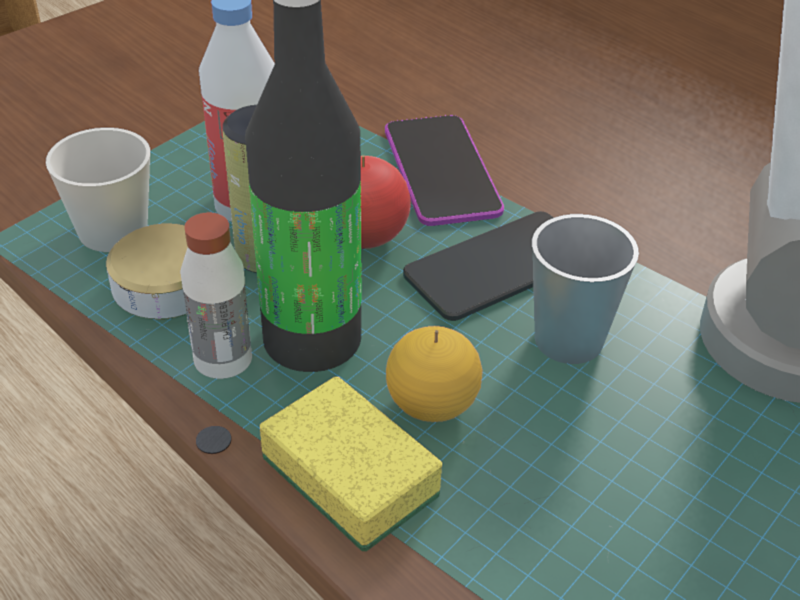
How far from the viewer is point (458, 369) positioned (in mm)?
742

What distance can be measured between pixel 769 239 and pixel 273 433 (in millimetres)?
361

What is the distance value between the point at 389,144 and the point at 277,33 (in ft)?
1.269

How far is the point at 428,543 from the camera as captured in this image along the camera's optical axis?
27.63 inches

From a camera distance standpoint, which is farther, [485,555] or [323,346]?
[323,346]

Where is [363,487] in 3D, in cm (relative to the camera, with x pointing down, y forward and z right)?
(11.9, 69.0, -2.3)

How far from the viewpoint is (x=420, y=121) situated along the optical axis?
3.463ft

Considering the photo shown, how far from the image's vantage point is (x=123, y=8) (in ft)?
4.041

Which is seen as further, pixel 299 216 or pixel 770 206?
pixel 770 206

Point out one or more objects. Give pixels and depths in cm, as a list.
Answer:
- phone (478,269): 89.3 cm
- coin (213,440): 76.0 cm

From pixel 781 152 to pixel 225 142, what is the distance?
1.304 ft

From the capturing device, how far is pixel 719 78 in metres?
1.145

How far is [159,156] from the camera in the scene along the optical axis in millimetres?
1017

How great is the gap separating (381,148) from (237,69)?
8.55 inches

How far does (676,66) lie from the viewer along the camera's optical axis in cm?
116.2

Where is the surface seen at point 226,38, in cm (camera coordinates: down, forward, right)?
(-20.2, 84.3, -13.4)

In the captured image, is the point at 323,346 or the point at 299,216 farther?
the point at 323,346

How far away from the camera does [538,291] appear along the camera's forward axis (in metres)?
0.795
